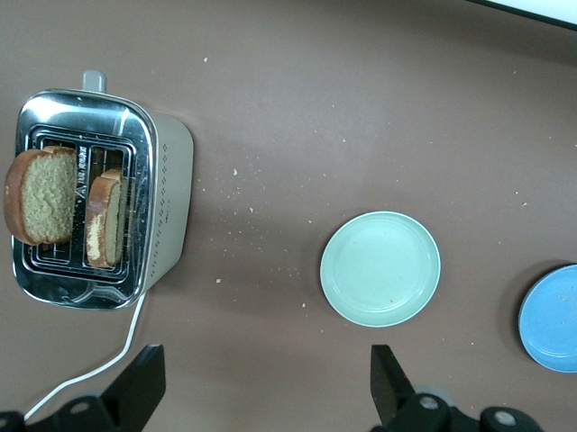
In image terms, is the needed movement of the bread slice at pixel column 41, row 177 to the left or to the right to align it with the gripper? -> right
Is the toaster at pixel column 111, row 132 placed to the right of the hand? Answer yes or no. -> no
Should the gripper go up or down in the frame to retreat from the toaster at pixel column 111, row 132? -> down
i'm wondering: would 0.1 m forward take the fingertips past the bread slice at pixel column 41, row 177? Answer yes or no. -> no
